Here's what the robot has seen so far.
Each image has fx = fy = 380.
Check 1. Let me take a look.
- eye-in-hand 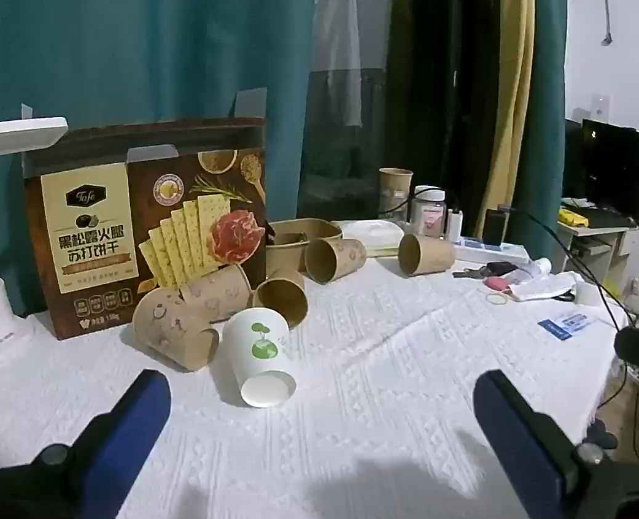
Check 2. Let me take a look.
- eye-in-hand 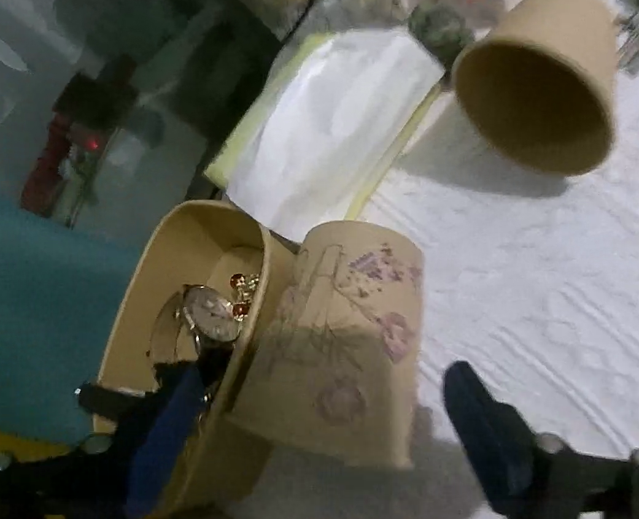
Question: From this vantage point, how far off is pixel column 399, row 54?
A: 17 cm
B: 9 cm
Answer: A

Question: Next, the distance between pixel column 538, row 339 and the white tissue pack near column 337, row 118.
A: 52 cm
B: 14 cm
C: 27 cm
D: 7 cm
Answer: B

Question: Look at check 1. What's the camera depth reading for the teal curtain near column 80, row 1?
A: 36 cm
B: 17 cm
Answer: A

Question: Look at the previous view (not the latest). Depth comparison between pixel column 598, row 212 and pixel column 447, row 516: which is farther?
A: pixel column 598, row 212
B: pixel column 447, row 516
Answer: A

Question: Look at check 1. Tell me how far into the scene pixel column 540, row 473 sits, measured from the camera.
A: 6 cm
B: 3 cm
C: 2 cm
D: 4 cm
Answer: A

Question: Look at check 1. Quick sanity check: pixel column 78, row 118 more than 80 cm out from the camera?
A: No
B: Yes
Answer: A

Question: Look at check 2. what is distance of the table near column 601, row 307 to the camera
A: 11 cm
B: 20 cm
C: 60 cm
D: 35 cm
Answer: A

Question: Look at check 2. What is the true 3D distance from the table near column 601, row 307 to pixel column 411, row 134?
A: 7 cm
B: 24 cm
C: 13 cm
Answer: C

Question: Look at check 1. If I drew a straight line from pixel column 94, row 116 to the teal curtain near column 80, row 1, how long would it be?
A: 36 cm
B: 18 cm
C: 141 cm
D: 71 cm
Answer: B

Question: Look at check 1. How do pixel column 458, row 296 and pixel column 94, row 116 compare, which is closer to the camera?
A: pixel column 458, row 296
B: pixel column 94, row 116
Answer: B

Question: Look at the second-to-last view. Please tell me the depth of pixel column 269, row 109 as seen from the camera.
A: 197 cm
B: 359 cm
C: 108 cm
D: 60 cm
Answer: D

